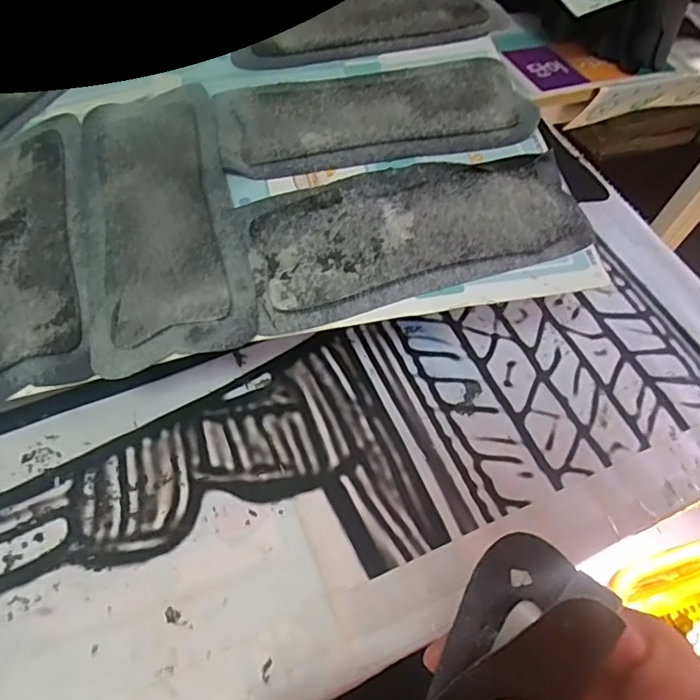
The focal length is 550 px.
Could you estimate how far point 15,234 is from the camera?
1.206ft

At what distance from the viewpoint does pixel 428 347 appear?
15.56 inches

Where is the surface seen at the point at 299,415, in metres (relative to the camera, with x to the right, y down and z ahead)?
(-0.032, 0.042, 0.351)

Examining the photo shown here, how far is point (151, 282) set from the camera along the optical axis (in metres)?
0.328

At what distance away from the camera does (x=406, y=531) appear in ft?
1.036

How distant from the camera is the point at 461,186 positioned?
366 millimetres

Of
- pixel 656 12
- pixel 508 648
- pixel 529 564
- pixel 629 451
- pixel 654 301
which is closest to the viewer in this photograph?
pixel 508 648

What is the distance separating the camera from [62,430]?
0.328 metres

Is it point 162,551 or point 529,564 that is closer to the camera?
point 529,564

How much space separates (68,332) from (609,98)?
0.693 m

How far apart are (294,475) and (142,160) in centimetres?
24.3

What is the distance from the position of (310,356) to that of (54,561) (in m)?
0.190

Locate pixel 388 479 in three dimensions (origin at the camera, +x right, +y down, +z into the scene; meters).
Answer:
(0.023, 0.078, 0.333)

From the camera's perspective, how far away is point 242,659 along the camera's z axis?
0.271 m

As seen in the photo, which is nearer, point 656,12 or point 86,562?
point 86,562

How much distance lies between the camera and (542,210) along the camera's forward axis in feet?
1.178

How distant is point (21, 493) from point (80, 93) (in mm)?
319

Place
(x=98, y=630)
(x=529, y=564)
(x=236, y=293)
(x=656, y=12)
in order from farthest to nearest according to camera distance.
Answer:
(x=656, y=12)
(x=236, y=293)
(x=98, y=630)
(x=529, y=564)

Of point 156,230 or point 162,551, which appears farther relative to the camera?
point 156,230

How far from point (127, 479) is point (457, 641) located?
20.6 cm

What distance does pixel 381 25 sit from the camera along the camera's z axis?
46.6 cm

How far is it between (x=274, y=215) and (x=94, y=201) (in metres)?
0.132

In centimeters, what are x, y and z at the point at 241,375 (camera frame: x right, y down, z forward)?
(-7.2, 1.7, 36.4)
